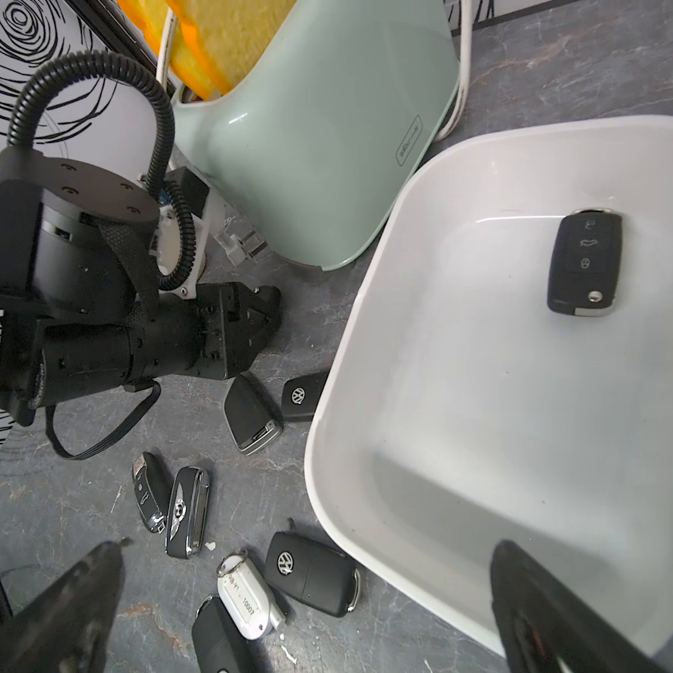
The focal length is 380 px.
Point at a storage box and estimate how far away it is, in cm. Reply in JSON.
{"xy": [450, 408], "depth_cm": 24.7}
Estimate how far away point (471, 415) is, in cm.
23.7
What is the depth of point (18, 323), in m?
0.19
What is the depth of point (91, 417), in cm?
48.1
